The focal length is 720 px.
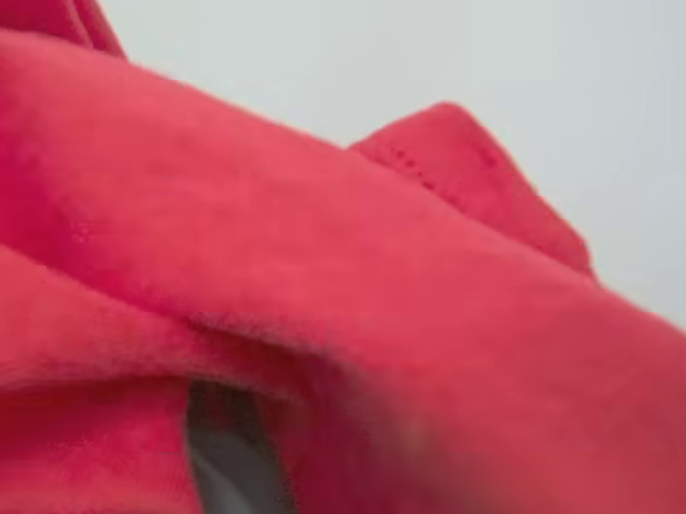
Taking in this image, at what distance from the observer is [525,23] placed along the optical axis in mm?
565

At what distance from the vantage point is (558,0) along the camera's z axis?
1.815 feet

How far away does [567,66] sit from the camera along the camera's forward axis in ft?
1.849

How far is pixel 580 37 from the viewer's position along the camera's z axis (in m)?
0.554

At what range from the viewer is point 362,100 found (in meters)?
0.627

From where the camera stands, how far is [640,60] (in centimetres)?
54.7

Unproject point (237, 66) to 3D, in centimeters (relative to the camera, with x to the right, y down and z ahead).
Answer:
(-9.7, -17.7, 65.9)

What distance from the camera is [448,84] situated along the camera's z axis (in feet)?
1.955

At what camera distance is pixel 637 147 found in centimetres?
56.3
